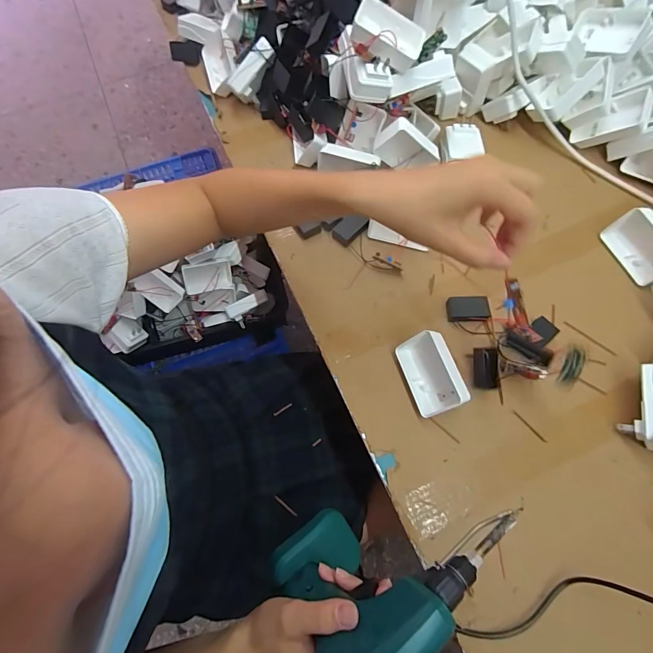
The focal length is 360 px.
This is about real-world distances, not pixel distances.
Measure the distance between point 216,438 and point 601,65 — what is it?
2.493 ft

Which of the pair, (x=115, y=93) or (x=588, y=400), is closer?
(x=588, y=400)

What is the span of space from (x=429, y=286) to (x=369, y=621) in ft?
1.224

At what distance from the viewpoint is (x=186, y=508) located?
15.78 inches

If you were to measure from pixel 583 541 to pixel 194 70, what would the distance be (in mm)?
901

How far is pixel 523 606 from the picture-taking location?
0.361 meters

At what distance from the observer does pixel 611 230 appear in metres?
0.510

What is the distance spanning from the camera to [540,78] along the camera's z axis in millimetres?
573

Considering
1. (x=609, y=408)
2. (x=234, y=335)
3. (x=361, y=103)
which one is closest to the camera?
(x=609, y=408)

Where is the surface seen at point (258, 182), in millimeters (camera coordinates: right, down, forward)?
(-68, -142, 357)

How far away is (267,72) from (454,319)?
1.601ft

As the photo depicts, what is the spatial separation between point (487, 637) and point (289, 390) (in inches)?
14.68

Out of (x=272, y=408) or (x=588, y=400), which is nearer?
(x=588, y=400)

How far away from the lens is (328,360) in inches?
18.18

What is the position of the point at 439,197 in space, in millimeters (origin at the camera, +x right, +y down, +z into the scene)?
(83, -96, 275)

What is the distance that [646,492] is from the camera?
40.4cm

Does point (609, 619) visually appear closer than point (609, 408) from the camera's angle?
Yes

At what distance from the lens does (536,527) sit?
0.392 m

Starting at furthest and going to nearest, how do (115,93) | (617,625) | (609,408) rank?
(115,93) → (609,408) → (617,625)

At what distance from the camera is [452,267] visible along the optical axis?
0.506m

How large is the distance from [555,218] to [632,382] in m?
0.244

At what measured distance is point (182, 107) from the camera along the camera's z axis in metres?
1.639

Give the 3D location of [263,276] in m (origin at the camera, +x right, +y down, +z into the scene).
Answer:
(-0.134, -0.104, 0.754)
